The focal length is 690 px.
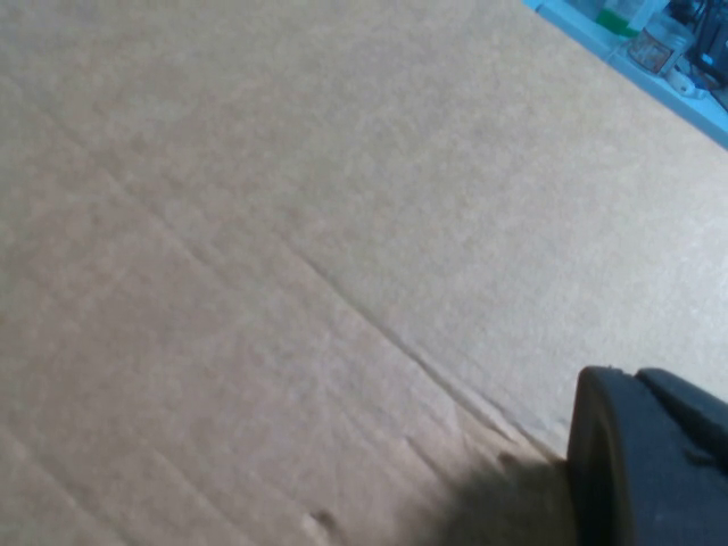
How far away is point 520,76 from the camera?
0.949 feet

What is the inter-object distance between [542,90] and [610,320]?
118 mm

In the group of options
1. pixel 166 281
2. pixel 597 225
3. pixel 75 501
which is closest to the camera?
pixel 75 501

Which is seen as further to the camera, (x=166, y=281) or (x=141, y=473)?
(x=166, y=281)

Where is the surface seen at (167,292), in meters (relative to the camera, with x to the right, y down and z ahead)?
(-0.045, 0.003, 0.158)

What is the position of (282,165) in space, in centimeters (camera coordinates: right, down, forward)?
(-2.4, -3.3, 20.0)

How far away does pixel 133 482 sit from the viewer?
0.428ft

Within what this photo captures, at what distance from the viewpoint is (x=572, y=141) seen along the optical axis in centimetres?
27.3

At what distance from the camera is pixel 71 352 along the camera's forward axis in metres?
0.141

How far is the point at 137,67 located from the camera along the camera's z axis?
201 millimetres

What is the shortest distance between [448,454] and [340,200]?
0.079m

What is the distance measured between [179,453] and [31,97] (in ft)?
0.339

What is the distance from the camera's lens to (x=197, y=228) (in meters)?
0.173

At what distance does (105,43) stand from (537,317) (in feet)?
0.487

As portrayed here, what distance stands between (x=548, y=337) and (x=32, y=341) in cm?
13.4

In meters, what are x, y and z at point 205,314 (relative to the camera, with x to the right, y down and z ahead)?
(-0.037, 0.008, 0.159)

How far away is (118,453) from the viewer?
0.133 meters

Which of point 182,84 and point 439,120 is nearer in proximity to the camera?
point 182,84

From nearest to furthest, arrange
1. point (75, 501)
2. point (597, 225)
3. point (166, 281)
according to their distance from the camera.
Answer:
point (75, 501)
point (166, 281)
point (597, 225)

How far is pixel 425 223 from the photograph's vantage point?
20.9 cm

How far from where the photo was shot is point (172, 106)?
0.197m

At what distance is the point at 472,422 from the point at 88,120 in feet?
0.411

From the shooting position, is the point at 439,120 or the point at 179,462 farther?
the point at 439,120
